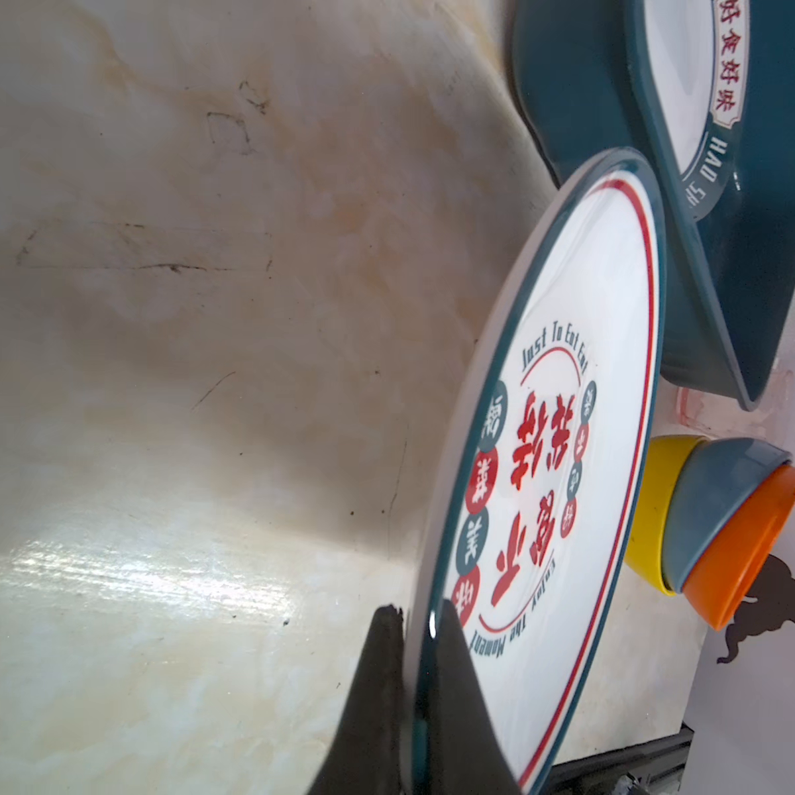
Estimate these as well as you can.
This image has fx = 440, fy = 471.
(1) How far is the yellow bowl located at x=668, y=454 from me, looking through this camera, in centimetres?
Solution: 31.1cm
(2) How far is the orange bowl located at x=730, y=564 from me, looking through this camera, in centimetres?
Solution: 26.2cm
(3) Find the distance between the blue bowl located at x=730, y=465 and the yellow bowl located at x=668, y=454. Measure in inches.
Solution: 1.5in
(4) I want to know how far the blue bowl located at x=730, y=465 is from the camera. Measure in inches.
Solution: 11.0in
